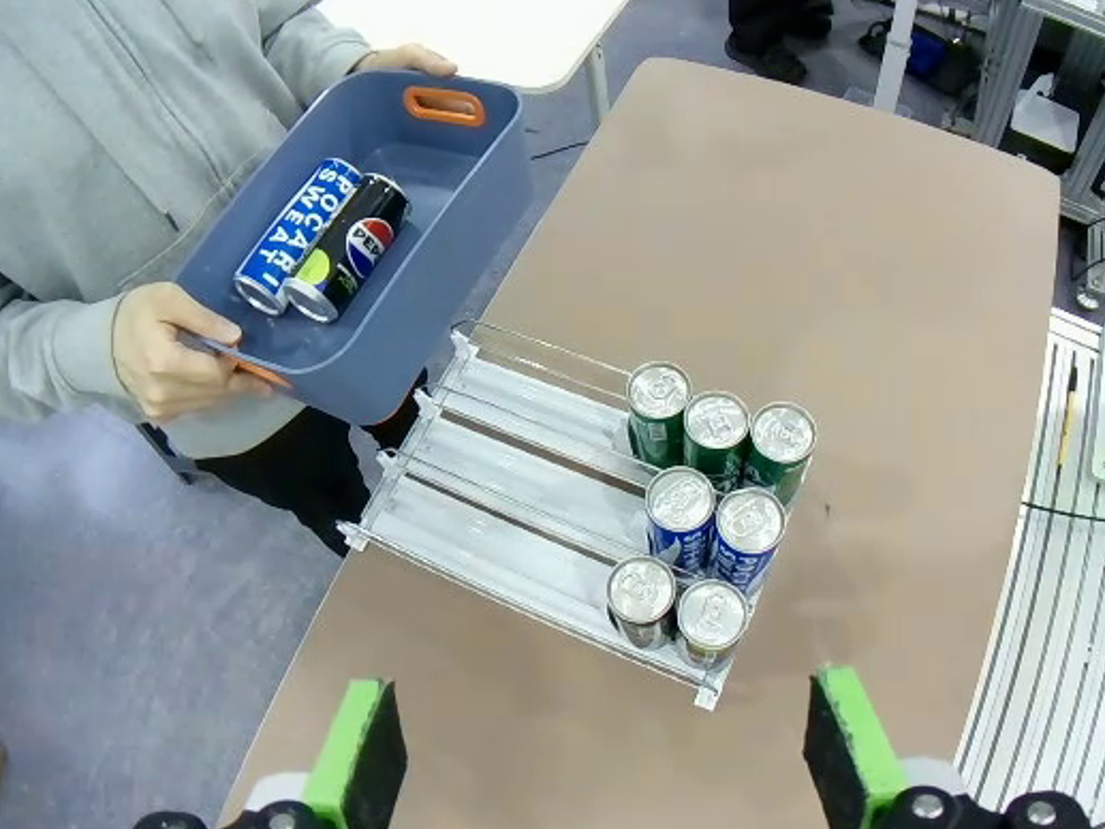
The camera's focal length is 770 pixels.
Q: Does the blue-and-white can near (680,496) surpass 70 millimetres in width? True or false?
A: False
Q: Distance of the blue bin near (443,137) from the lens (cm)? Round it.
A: Approximately 62 centimetres.
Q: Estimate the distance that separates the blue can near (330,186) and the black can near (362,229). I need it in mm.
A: Somewhere around 61 millimetres.
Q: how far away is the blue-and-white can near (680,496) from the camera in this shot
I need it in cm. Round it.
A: Roughly 57 centimetres.
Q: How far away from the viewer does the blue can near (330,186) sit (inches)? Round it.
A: Estimated at 23 inches.
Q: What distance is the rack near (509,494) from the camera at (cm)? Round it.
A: It's 73 centimetres away.
